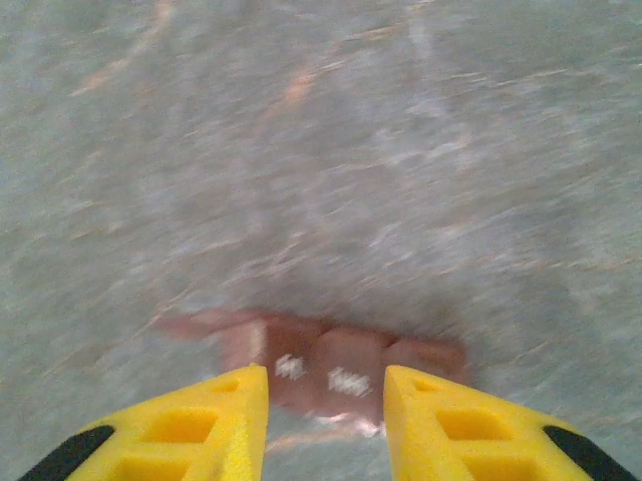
**Any idea how far pixel (3, 294) is from the containers located at (331, 362)? In m, please. Format: JSON**
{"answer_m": 0.321}

**Say whether pixel (475, 378) is located less than 0.3 metres from the camera that shot this. Format: JSON**
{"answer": true}

**Depth estimate for pixel (219, 418), please. In m, please. Format: JSON**
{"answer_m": 0.067}

**Estimate depth: the containers located at (331, 362). In m, please. Format: JSON**
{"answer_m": 0.163}

**Can you tell how far pixel (567, 235) is from the camera? In m, please. Format: JSON**
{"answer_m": 0.141}

**In terms of distance to the camera, which is greater: pixel (3, 294) or pixel (572, 377)? Format: JSON**
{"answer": "pixel (3, 294)"}

**Distance, pixel (219, 418) to pixel (70, 340)? In m, please. Format: JSON**
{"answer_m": 0.278}

